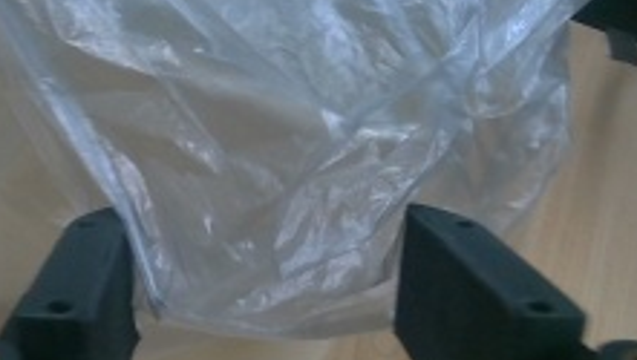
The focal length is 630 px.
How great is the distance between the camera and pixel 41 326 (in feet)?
0.217

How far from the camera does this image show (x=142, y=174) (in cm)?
9.8

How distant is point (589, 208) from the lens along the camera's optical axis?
35.6 cm

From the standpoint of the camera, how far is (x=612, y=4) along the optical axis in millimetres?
539

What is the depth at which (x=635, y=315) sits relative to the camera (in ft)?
1.003

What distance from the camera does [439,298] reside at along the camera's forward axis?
94 mm

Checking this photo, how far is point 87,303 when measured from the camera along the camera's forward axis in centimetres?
7.0

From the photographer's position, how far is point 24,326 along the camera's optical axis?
6.6 centimetres

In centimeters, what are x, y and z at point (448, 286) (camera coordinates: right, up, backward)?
(1.8, -1.5, -9.1)

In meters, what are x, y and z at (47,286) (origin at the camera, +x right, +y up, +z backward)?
(-0.034, -0.013, -0.073)

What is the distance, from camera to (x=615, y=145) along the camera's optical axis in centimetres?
40.8

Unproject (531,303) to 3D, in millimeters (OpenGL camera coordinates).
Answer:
(24, -15, -78)
